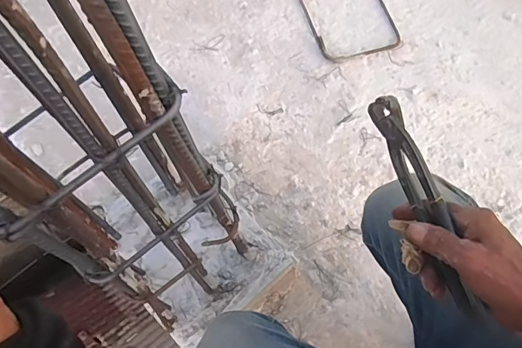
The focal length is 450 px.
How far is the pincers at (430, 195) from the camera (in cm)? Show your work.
Edges: (380, 96), (476, 317)
Real span ≈ 22.6 cm
Apparent span = √((476 - 380)² + (317 - 96)²) = 241 px
Distance = focal length × real span / apparent span = 450 × 22.6 / 241 = 42.2 cm
